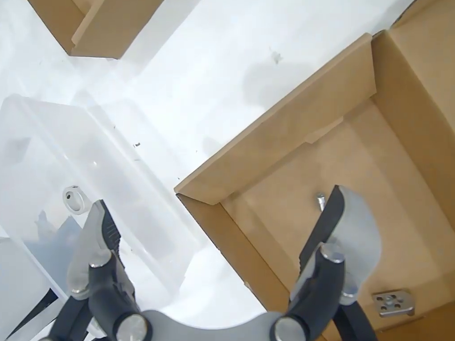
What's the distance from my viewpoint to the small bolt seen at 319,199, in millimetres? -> 243 millimetres
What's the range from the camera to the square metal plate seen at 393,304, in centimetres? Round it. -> 24 centimetres
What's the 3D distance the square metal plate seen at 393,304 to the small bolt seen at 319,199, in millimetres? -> 152 millimetres
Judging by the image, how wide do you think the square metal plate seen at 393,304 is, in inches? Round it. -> 1 inch
